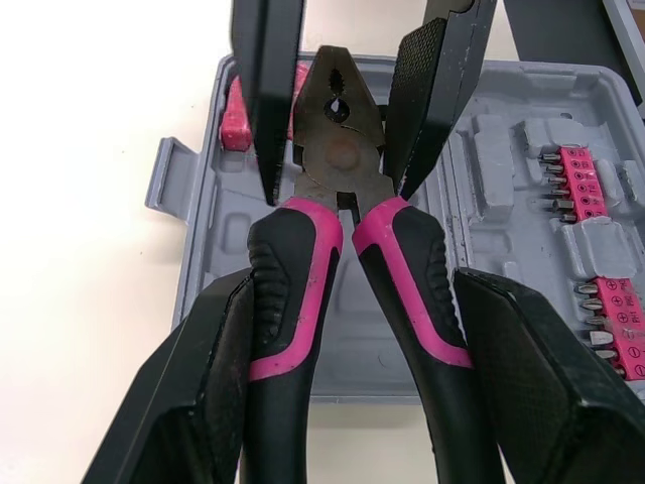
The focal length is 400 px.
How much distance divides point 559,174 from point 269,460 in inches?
8.32

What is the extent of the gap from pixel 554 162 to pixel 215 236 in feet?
0.613

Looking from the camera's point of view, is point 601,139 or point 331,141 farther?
point 601,139

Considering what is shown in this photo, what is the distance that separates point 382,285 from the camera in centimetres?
8.6

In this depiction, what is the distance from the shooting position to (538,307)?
7.1cm

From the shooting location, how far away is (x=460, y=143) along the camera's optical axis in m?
0.219

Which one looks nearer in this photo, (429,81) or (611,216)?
(429,81)

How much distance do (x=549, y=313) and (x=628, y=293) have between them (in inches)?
5.77

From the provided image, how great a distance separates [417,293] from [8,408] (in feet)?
0.622

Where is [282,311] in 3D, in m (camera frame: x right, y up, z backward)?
(-0.009, -0.014, -0.078)

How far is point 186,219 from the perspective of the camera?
18.8cm

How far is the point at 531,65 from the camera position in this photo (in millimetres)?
237

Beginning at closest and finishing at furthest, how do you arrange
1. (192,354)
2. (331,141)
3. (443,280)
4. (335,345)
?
1. (192,354)
2. (443,280)
3. (331,141)
4. (335,345)

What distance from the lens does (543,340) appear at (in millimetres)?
63

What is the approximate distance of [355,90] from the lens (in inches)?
4.56

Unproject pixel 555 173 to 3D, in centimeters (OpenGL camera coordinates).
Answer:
(12.5, 3.7, -21.4)

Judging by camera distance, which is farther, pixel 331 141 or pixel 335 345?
pixel 335 345

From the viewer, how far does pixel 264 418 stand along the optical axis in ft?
0.247

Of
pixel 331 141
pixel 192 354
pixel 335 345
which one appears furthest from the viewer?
pixel 335 345

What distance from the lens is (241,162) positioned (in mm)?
217

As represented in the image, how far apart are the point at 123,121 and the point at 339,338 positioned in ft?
0.602

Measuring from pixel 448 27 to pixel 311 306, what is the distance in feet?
0.226

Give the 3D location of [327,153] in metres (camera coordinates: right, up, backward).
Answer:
(0.000, 0.023, -0.104)
